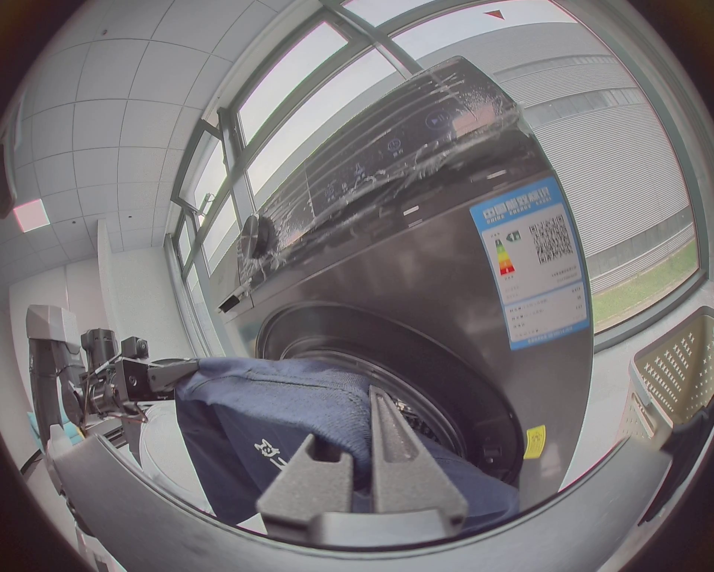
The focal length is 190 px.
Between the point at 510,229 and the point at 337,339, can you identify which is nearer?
the point at 510,229

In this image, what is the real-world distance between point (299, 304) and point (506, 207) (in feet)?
0.718

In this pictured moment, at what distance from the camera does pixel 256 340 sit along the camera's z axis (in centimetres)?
31.4

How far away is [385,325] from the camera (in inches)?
6.83

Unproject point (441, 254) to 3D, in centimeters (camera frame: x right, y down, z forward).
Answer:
(6.0, -2.2, 13.1)

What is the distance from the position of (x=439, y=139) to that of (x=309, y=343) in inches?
10.10

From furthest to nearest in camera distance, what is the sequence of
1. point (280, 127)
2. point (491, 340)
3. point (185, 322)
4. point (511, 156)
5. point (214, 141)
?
point (185, 322)
point (214, 141)
point (280, 127)
point (491, 340)
point (511, 156)

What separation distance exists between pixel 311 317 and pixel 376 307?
0.093 metres

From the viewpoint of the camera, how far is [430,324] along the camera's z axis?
0.149 m

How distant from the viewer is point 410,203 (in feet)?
0.434

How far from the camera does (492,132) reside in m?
0.086

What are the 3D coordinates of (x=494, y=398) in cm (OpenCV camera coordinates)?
(12.1, 9.9, 13.2)

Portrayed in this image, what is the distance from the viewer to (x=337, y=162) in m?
0.154

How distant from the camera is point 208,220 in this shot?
189.0cm

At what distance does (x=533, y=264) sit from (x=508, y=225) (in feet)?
0.102

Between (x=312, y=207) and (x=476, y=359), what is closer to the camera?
(x=476, y=359)

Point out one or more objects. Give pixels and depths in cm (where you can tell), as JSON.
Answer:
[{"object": "washer", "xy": [417, 283], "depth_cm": 14.5}, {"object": "basket", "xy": [670, 380]}, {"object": "shirt", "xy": [298, 403]}]

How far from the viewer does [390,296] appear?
0.526 feet
